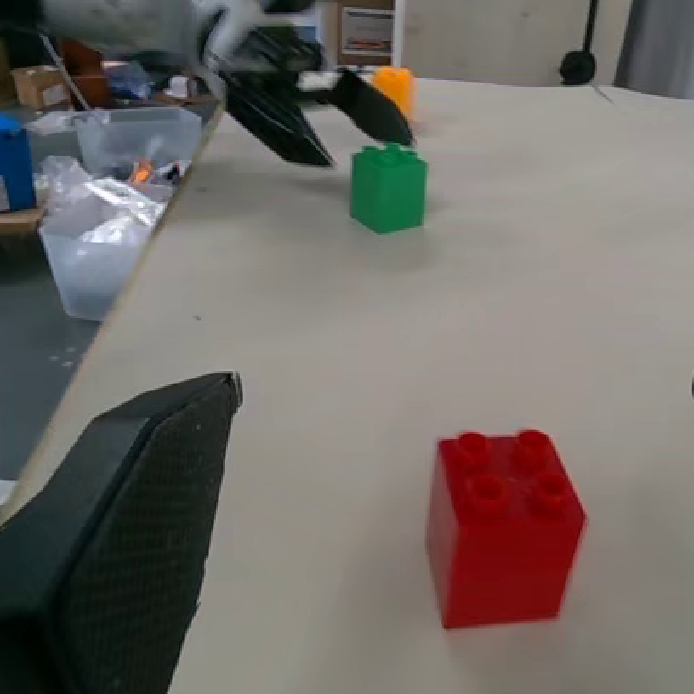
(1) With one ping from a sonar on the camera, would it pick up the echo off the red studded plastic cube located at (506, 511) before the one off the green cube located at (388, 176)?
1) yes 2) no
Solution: 1
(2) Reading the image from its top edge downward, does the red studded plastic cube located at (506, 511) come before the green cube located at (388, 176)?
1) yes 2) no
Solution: 2
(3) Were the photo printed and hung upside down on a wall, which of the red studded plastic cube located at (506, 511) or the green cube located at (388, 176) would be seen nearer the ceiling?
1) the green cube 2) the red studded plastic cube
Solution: 2
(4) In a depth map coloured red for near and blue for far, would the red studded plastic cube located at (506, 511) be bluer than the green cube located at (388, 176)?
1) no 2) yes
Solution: 1
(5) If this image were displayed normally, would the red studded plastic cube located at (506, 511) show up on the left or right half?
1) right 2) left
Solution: 1
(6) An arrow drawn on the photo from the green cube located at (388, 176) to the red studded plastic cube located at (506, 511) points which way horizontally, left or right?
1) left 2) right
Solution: 2
